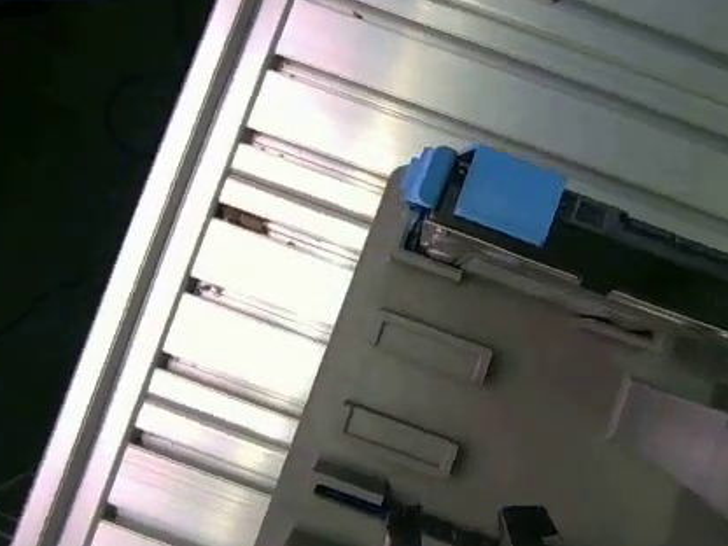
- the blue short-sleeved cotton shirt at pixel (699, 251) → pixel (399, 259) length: no blue short-sleeved cotton shirt in view
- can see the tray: yes
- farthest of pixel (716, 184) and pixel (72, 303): pixel (72, 303)
